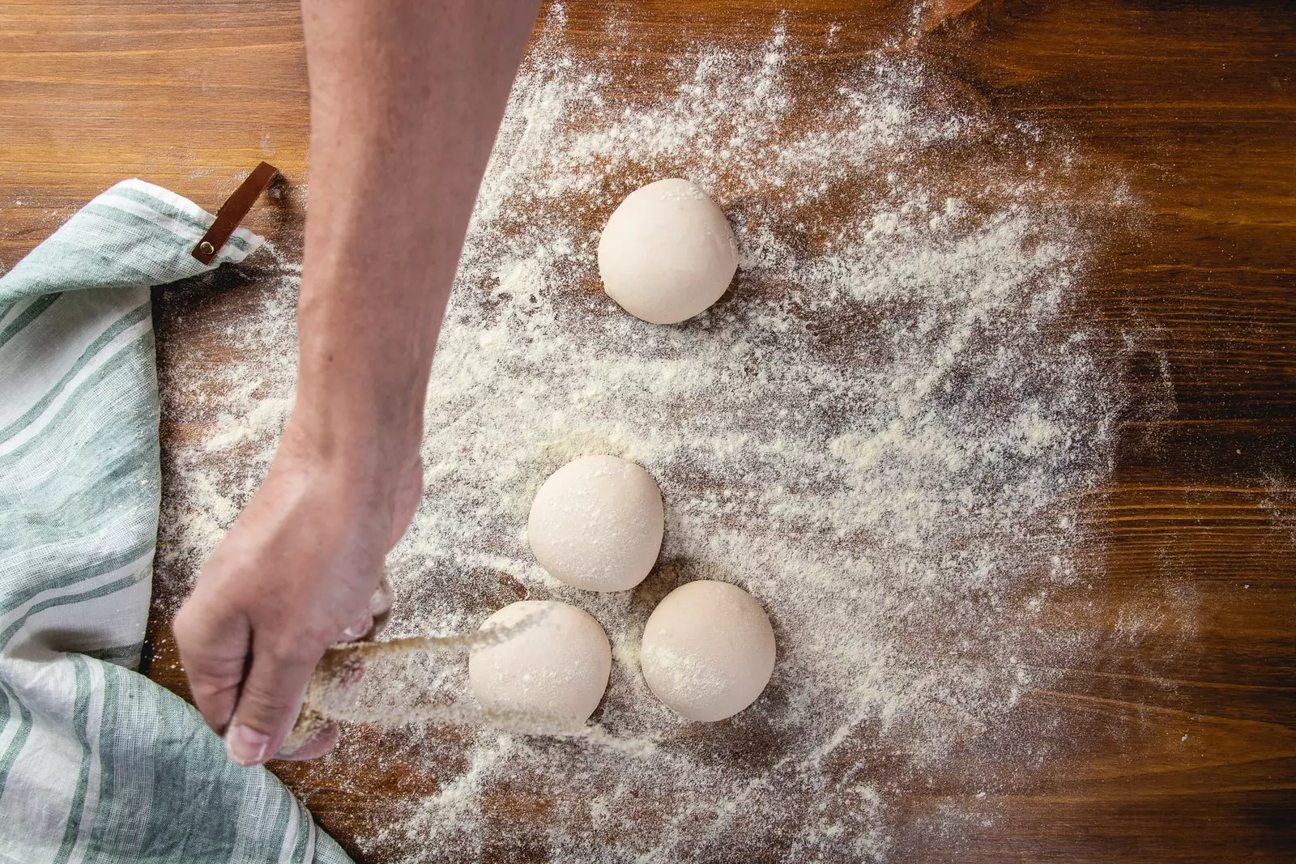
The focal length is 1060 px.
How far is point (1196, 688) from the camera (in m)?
0.70
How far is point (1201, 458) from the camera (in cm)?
70.3
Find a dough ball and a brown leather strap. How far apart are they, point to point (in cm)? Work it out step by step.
Dough ball: pixel (667, 253), depth ≈ 64.8 cm
Brown leather strap: pixel (233, 213), depth ≈ 68.5 cm
Offset across the image ≈ 28.1 cm
Depth offset = 68.5 − 64.8 = 3.7 cm
Straight-line distance = √(offset across the image² + depth offset²) = √(28.1² + 3.7²) = 28.3 cm
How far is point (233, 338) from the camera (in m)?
0.70
